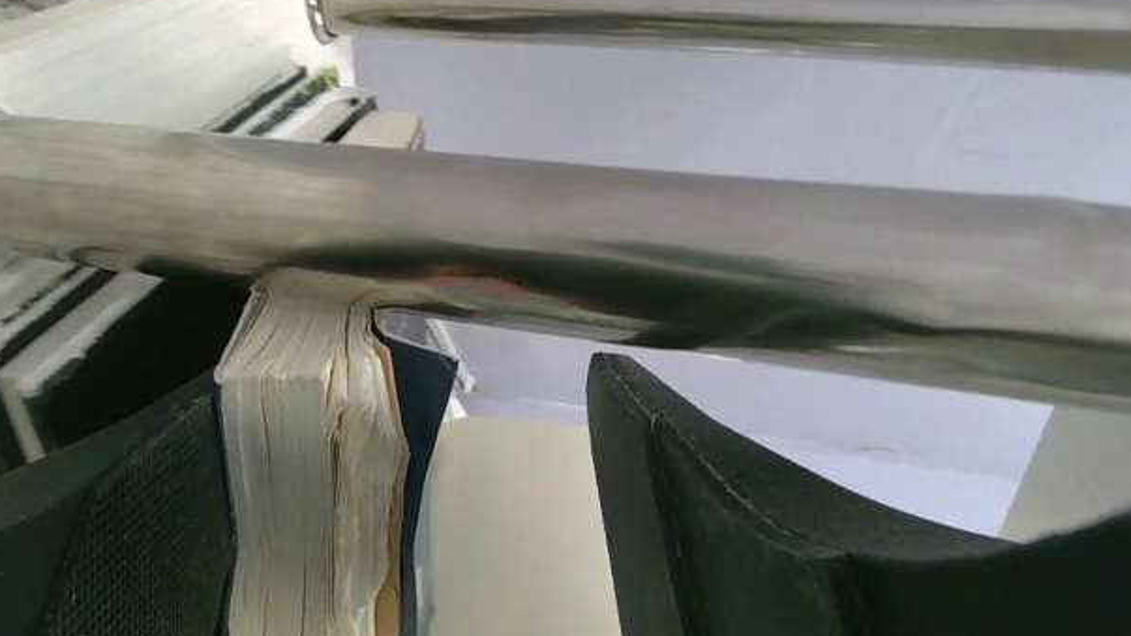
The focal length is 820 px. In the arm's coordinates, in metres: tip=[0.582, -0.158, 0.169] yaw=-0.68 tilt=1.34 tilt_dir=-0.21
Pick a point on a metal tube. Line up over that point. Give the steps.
Metal tube: at (1036, 299)
Where the gripper would land: (171, 333)
Offset right in the image ≈ -0.023 m (measured in the arm's xy plane; from this camera angle, the point appears right of the landing spot)
Offset up in the image ≈ 0.034 m
Image right, in the arm's axes = (cos(yaw), sin(yaw)) = (cos(-0.68), sin(-0.68)) = (0.778, -0.629)
Image up, in the arm's axes = (-sin(yaw), cos(yaw)) = (0.629, 0.778)
Move = offset right × image right + offset up × image up = -0.023 × (0.778, -0.629) + 0.034 × (0.629, 0.778) = (0.003, 0.041) m
Target = tip + move = (0.582, -0.158) + (0.003, 0.041) = (0.585, -0.117) m
Distance to move = √(0.003² + 0.041²) = 0.041 m
Lined up to begin with (within 0.02 m)? 0.041 ≥ 0.02, so no
